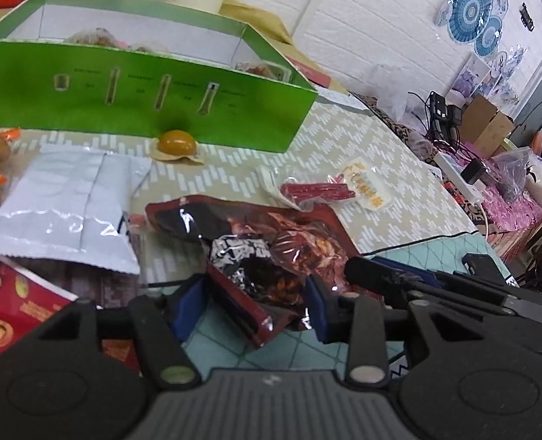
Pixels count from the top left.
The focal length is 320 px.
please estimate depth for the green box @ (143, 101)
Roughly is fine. Approximately 0.21 m.
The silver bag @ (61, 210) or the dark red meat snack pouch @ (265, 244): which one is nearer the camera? The nearer one is the silver bag.
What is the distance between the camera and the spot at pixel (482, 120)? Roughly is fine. I'd say 1.22 m.
